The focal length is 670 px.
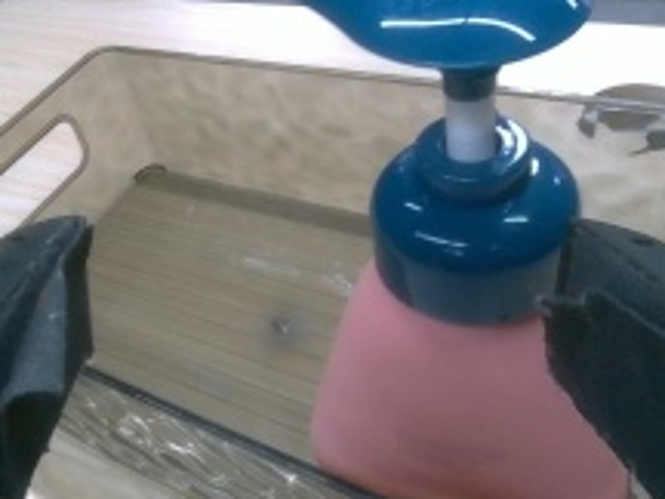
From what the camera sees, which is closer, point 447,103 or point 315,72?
point 447,103

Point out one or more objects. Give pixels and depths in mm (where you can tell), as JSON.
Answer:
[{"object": "bin", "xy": [7, 170]}, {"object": "bottle", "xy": [466, 426], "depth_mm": 134}]

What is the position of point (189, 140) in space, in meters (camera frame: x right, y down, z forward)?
(-0.074, -0.056, 0.338)

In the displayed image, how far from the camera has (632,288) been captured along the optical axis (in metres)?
0.087

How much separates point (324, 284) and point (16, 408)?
22.2 cm

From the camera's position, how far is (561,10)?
0.319 ft

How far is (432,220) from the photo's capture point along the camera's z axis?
12.0 centimetres

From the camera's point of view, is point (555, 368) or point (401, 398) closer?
point (555, 368)

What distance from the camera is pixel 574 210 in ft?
0.402

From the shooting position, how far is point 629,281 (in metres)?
0.087

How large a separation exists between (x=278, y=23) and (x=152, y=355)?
0.936 feet

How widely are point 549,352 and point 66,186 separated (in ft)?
0.873

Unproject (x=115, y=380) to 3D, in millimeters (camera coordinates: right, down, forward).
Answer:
(-58, 35, 175)

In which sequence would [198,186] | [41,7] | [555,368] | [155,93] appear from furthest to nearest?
[41,7] → [198,186] → [155,93] → [555,368]

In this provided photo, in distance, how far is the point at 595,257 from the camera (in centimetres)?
9.4

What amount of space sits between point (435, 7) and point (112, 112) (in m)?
0.266

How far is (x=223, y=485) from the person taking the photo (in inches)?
7.75

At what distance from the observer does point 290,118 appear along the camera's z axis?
0.981 feet
